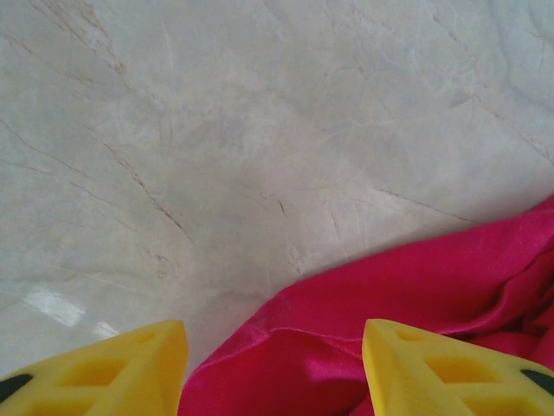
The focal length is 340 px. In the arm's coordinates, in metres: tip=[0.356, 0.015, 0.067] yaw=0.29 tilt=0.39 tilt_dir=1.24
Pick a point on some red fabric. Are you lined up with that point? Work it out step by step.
Red fabric: pixel (476, 285)
Going straight down, the gripper lands at: (246, 280)
Gap right in the picture ≈ 0.101 m
Gap up in the picture ≈ -0.008 m
Picture right, in the arm's axes = (cos(yaw), sin(yaw)) = (cos(0.29), sin(0.29)) = (0.958, 0.286)
Picture up, in the arm's axes = (-sin(yaw), cos(yaw)) = (-0.286, 0.958)
Move = gap right × picture right + gap up × picture up = 0.101 × (0.958, 0.286) + (-0.008) × (-0.286, 0.958) = (0.099, 0.021) m
Target = tip + move = (0.356, 0.015) + (0.099, 0.021) = (0.455, 0.036) m
Length of the move = √(0.099² + 0.021²) = 0.101 m
Lined up (within 0.02 m)? 0.101 ≥ 0.02, so no
